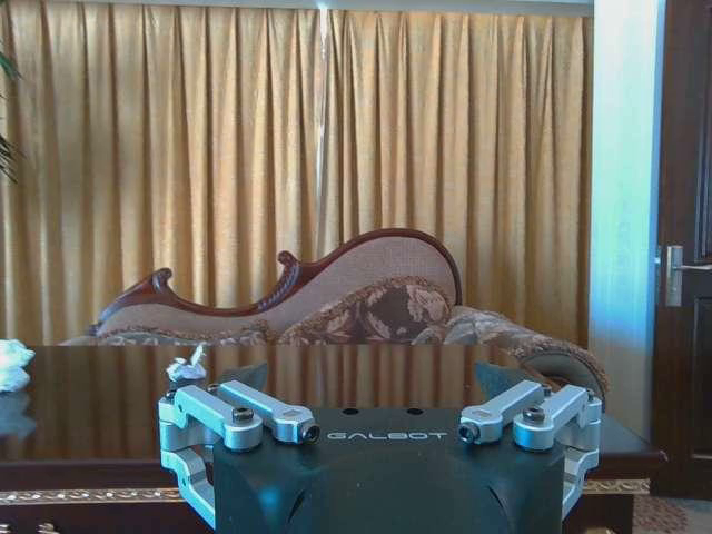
### Please tell me the depth of point (57, 288) as seen from the camera. Round it.
approximately 2.5 metres

### I want the one farther from the camera, point (114, 382) or point (515, 57).
point (515, 57)

### Give me the depth of the glossy tabletop @ (334, 385). Round it.
approximately 0.6 metres

